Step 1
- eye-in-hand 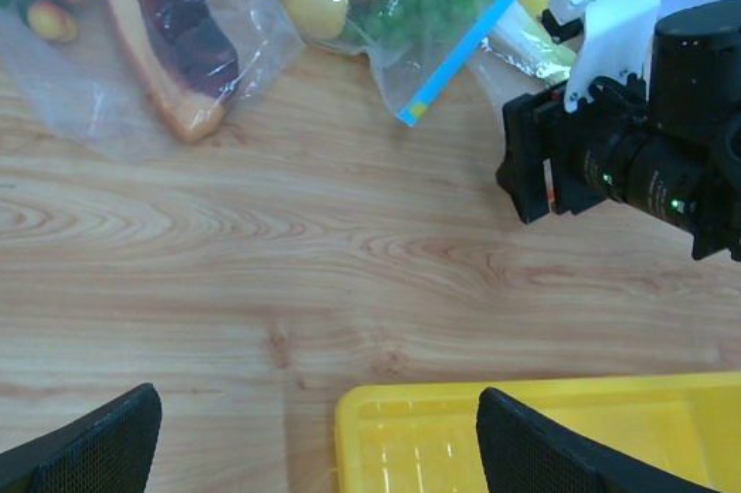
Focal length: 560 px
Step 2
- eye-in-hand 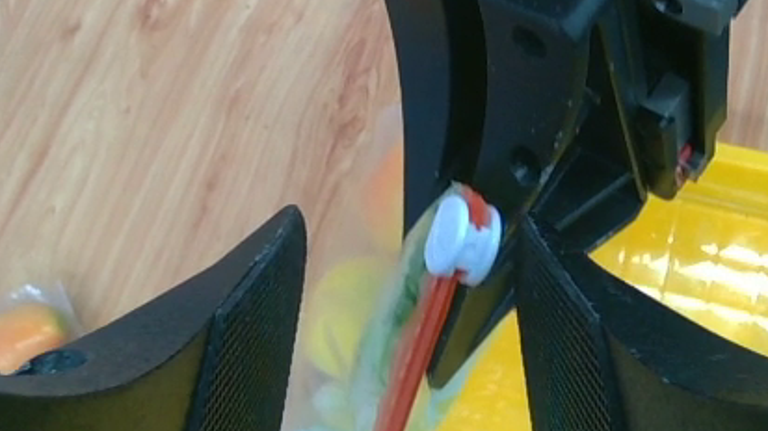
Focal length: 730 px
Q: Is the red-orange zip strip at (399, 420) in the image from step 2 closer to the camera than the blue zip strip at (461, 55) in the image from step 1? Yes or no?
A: Yes.
